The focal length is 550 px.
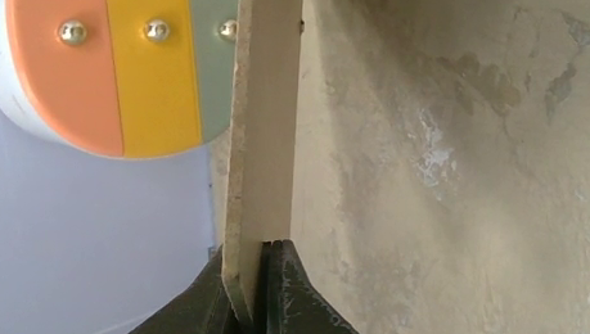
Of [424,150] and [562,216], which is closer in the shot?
[562,216]

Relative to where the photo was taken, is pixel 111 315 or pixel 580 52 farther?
pixel 111 315

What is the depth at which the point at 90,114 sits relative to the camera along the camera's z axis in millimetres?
466

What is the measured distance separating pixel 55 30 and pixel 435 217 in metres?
0.349

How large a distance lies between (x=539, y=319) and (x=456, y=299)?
0.071 metres

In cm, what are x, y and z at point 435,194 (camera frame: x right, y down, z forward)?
(11.8, 2.3, 46.7)

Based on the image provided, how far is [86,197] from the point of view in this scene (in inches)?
26.05

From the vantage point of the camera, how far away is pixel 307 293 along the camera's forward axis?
4.11 inches

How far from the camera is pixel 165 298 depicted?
2.490 feet

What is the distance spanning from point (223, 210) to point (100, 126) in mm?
276

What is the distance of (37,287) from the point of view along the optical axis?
642 mm

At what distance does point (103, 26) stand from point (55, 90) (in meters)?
0.068

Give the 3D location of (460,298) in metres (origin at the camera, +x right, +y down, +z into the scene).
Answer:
(0.141, 0.112, 0.470)

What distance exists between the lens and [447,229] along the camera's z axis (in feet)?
1.529

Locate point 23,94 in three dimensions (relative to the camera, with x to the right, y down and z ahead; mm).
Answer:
(-221, -59, 445)

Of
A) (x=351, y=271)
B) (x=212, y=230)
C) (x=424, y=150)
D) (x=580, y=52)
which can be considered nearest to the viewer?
(x=580, y=52)

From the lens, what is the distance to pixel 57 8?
439mm

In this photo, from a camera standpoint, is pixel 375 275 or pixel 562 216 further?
pixel 375 275

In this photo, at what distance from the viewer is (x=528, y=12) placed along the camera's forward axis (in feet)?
1.241

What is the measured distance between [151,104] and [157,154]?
0.047 metres

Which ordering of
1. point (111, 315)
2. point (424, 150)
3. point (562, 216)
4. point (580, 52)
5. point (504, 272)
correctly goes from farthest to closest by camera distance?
point (111, 315) > point (424, 150) > point (504, 272) > point (562, 216) > point (580, 52)

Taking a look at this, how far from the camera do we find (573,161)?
37.6 cm

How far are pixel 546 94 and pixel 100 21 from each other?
0.354 m
